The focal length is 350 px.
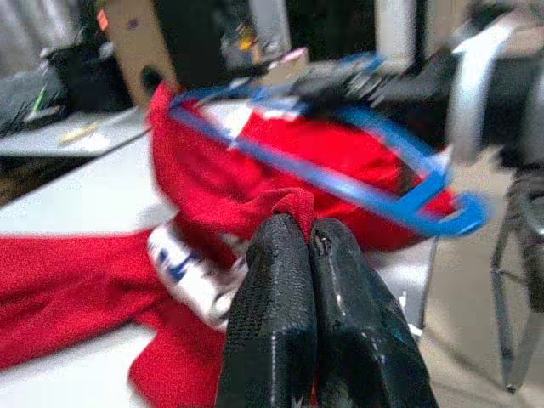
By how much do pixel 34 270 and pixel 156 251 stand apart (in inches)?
6.40

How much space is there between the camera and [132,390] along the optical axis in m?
0.25

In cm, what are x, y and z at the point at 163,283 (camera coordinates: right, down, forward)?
(-10.3, 7.2, 31.6)

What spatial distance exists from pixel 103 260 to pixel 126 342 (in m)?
0.10

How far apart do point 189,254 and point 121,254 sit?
4.36 inches

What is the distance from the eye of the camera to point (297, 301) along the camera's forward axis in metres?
0.06

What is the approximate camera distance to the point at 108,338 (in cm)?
29.7

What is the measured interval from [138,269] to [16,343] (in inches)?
4.44

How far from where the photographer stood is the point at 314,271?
0.07 metres

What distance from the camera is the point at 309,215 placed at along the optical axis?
94mm

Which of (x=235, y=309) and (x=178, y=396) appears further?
(x=178, y=396)

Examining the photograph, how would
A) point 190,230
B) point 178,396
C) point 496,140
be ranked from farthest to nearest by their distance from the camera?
point 190,230
point 178,396
point 496,140

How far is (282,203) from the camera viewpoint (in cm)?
10.1

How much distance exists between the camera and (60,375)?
0.27 metres

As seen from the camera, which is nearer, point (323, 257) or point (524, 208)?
point (323, 257)

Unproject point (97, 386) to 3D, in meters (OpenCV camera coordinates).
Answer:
(-0.133, 0.135, 0.254)

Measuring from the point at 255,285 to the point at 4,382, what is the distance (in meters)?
0.33

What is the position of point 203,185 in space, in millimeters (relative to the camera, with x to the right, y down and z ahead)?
(-67, -18, 319)

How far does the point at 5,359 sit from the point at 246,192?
249 millimetres

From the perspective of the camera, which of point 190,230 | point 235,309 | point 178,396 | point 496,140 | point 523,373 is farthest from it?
point 523,373

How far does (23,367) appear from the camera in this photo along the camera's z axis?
0.941ft

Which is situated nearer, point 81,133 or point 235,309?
point 235,309

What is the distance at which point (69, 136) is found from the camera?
0.97 m
